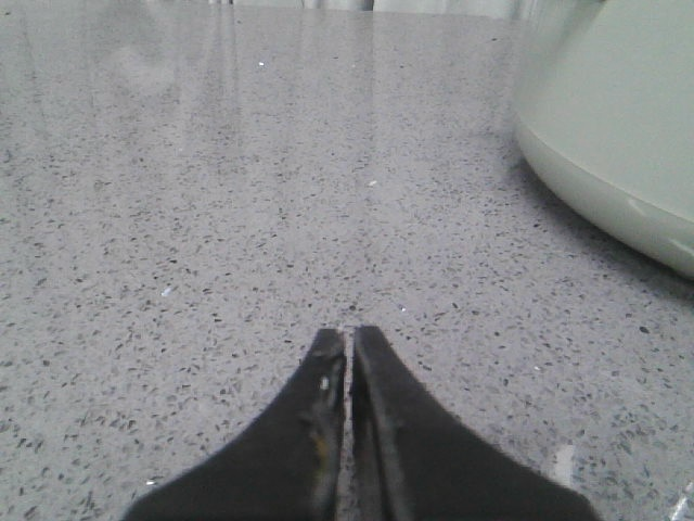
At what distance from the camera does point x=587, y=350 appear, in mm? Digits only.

185

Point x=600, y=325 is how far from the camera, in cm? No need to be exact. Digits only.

20

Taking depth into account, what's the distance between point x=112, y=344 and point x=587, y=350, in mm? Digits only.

160

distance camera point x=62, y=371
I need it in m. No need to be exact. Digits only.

0.17

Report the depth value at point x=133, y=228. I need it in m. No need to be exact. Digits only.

0.23

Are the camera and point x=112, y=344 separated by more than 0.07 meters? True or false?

true

